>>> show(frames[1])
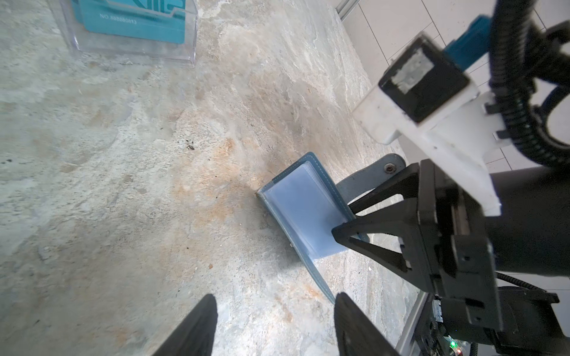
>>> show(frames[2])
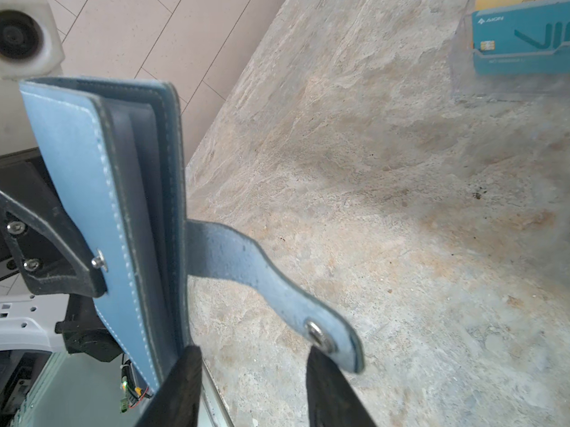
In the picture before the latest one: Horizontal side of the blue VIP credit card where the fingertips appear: right
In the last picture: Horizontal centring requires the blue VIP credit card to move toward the left.
